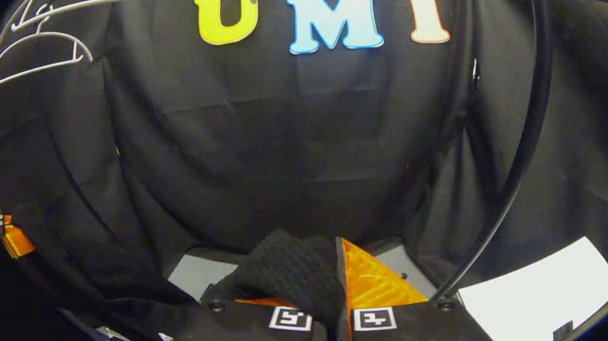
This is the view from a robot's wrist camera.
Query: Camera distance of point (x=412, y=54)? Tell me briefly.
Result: 0.74 metres from the camera.
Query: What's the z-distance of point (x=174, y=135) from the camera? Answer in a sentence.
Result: That's 0.89 metres.
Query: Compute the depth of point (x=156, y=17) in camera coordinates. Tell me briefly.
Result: About 0.71 metres.
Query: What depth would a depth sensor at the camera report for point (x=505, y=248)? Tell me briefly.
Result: Approximately 0.64 metres.
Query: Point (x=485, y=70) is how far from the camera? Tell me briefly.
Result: 0.63 metres from the camera.
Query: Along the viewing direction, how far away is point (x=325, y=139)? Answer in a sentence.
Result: The depth is 0.89 metres.
